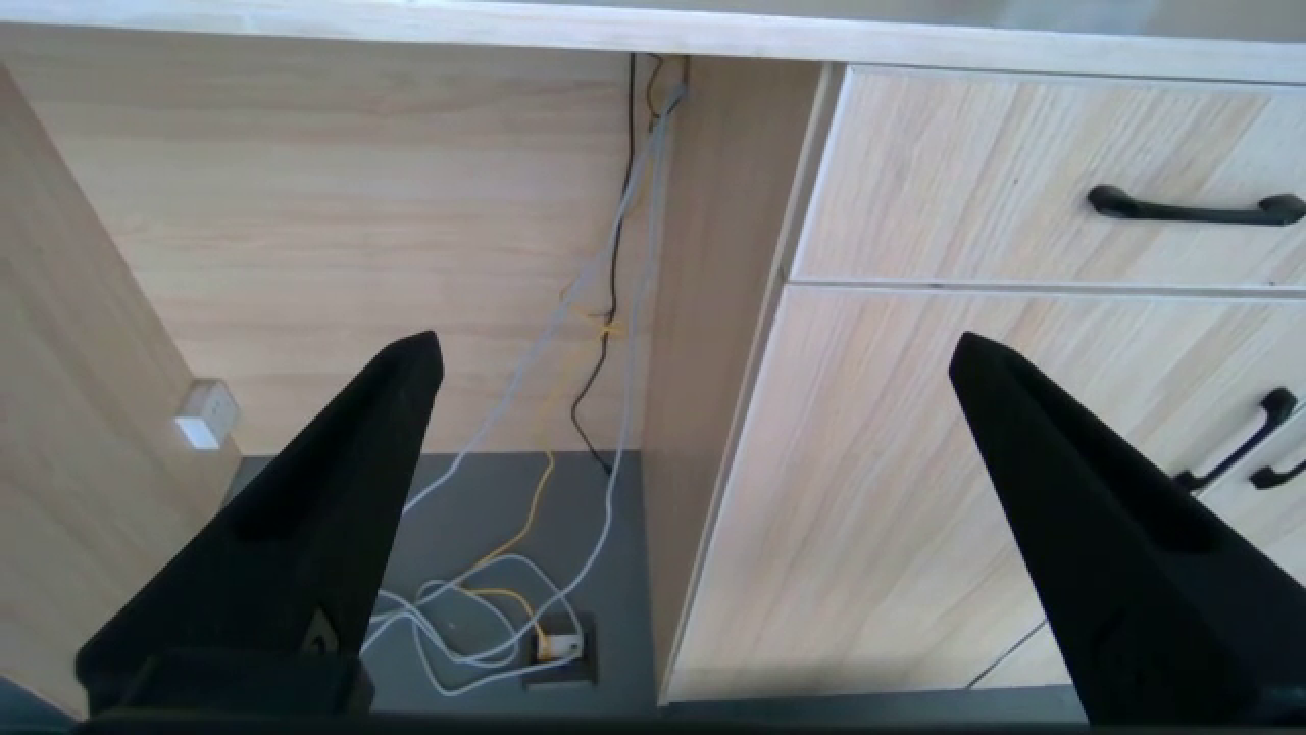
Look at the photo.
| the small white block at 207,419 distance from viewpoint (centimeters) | 109.1 |
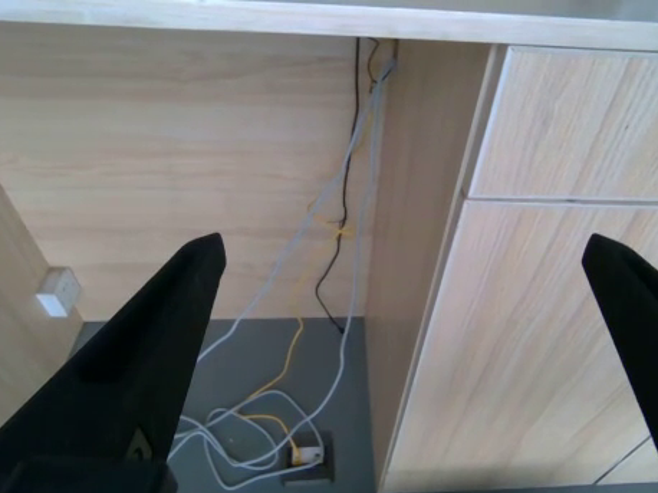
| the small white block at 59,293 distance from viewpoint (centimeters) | 109.4 |
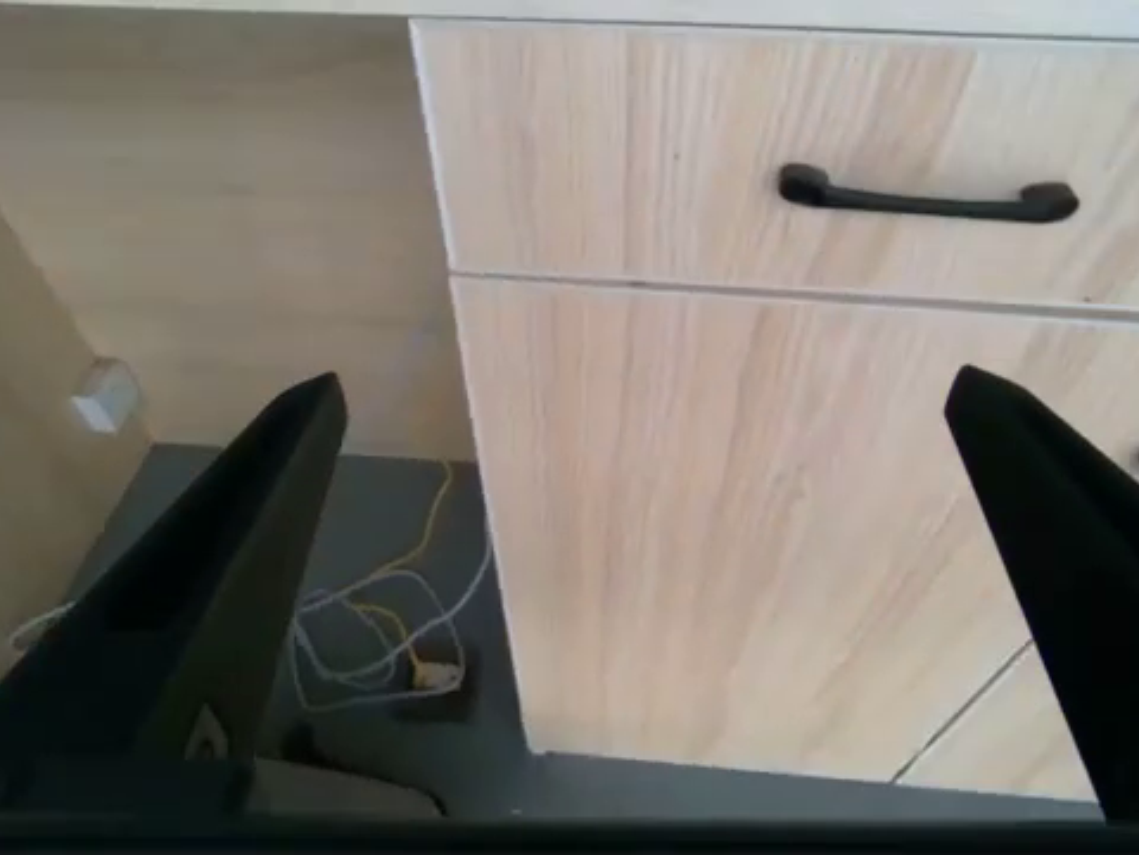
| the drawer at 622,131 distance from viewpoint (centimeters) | 33.5 |
